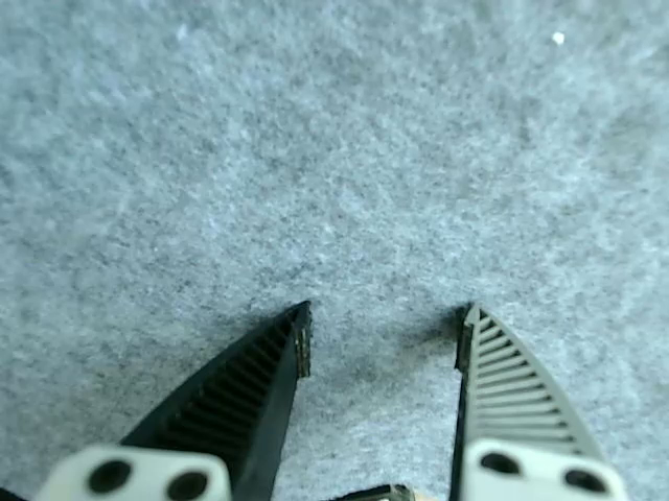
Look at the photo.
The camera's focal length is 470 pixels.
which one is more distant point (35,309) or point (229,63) point (35,309)
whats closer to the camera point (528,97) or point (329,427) point (528,97)
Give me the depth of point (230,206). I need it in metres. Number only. 0.124
